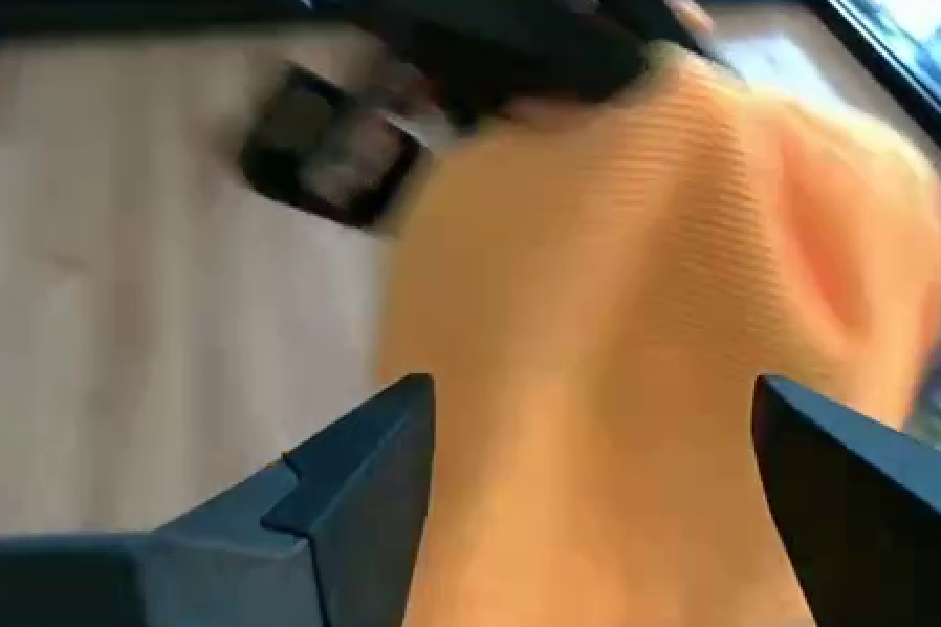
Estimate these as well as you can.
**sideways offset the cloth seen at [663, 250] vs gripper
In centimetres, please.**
1.4 centimetres to the right.

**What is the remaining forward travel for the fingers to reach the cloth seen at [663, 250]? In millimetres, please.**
About 44 millimetres.

